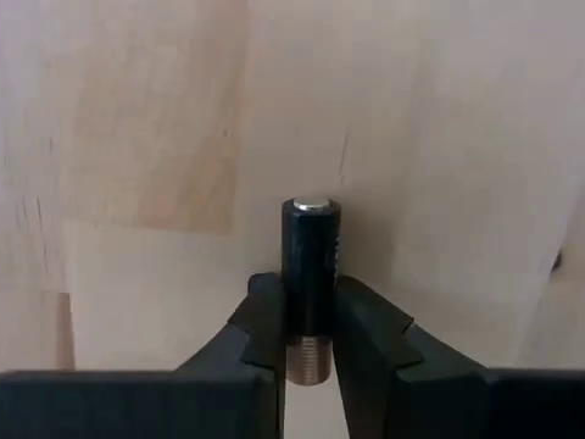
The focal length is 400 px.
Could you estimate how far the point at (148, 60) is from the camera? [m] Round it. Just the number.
0.08

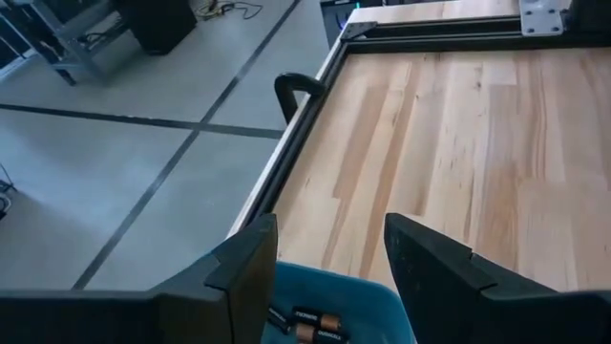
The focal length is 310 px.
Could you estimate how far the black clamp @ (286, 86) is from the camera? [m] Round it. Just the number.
0.53

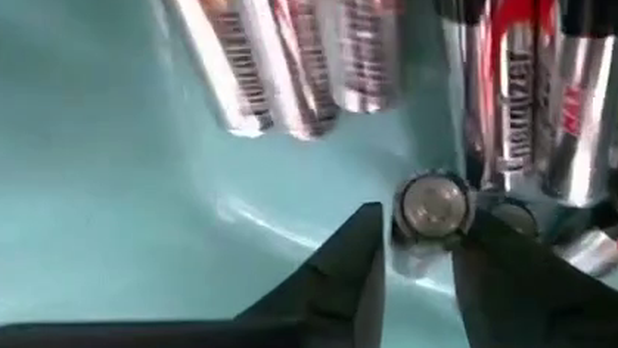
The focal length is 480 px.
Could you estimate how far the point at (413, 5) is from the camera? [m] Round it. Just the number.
0.08

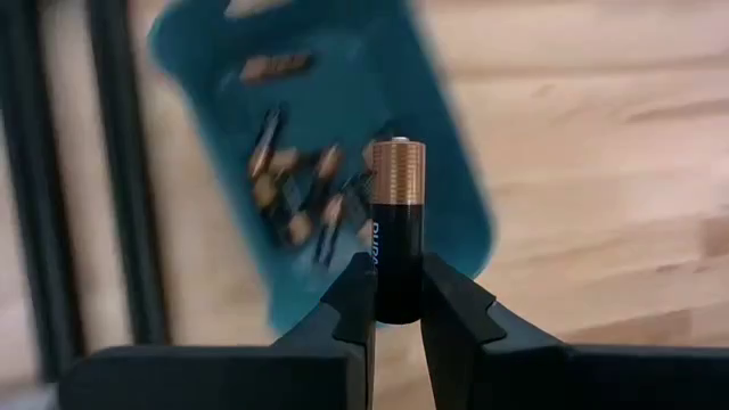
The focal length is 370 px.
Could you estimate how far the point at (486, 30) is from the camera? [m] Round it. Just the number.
0.30

